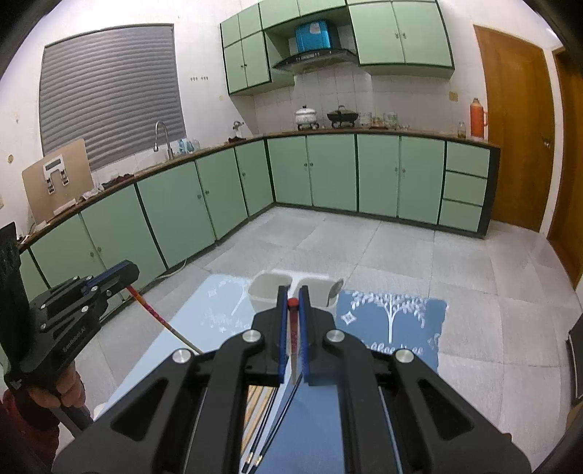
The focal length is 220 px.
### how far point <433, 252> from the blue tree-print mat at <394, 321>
1.27 meters

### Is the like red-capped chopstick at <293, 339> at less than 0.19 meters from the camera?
yes

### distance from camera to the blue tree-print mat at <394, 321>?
0.41 meters

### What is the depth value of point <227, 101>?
2.22 meters

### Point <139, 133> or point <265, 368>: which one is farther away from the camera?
point <139, 133>

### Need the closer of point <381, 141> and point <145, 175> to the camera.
point <145, 175>

